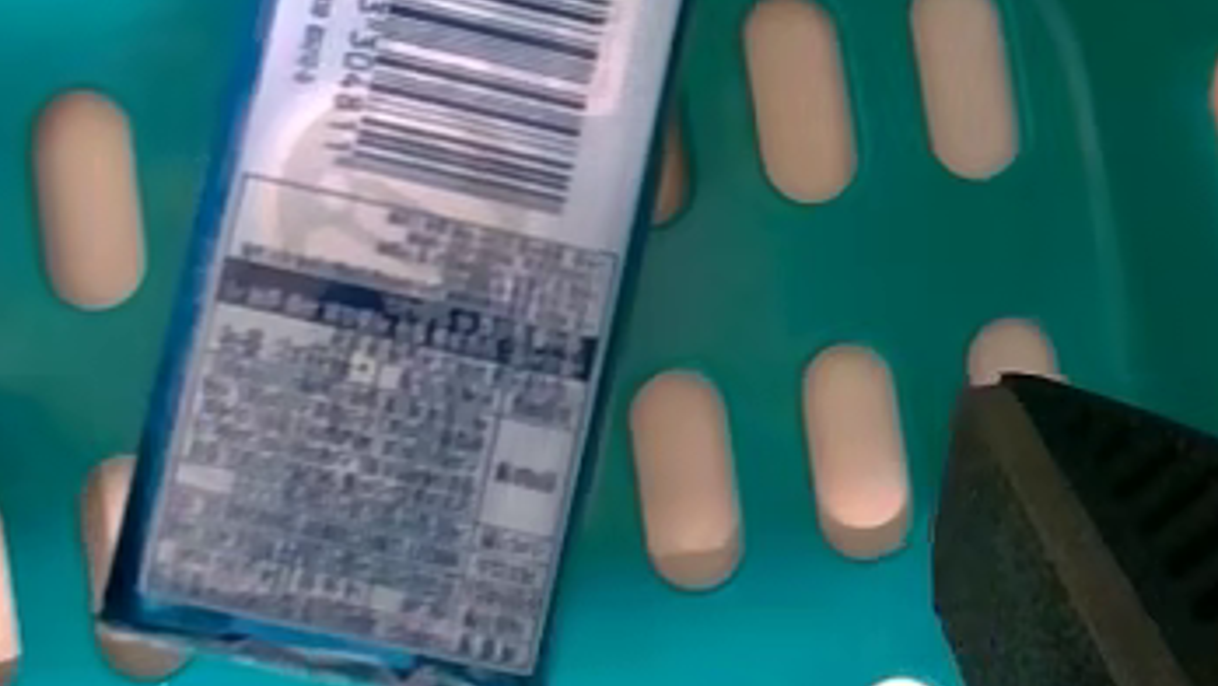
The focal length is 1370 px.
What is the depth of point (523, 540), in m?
0.118
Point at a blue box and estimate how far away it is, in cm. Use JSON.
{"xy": [425, 229], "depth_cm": 11.8}
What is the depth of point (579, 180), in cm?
11.9
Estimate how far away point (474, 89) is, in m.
0.119
